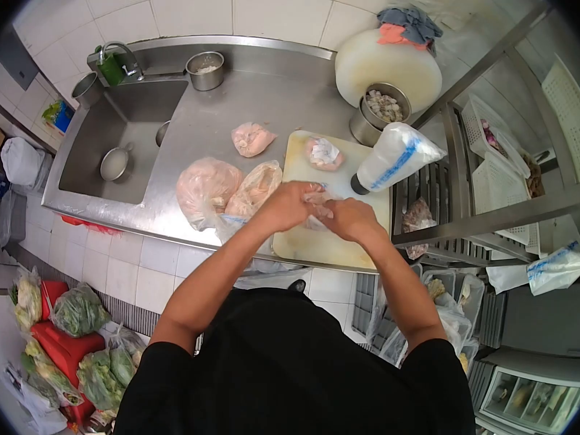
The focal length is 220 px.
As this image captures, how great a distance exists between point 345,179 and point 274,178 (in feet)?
0.705

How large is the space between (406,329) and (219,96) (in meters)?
0.883

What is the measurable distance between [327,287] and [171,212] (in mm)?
1165

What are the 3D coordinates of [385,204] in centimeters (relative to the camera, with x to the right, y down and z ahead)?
(29.9, -4.2, 65.8)

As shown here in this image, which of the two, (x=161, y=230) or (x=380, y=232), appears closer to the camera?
(x=380, y=232)

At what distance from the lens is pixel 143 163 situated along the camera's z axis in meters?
0.936

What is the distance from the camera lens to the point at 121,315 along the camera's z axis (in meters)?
1.214

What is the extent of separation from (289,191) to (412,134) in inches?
10.35

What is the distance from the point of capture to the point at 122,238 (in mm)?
1293

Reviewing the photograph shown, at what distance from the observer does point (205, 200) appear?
52.4 cm

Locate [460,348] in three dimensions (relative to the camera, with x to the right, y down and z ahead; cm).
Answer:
(101.0, 75.8, 85.5)

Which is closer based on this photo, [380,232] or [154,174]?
[380,232]

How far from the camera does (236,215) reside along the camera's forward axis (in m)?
0.577

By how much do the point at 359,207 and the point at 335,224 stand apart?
56mm

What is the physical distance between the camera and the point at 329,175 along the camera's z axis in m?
0.643

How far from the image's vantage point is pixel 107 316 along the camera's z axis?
1.128 meters

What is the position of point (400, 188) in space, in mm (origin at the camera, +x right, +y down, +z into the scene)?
(473, -128, 870)

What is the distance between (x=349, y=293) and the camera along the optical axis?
1.473 meters

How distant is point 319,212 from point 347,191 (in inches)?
7.83

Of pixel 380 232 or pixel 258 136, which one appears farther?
pixel 258 136

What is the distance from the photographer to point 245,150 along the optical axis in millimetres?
618
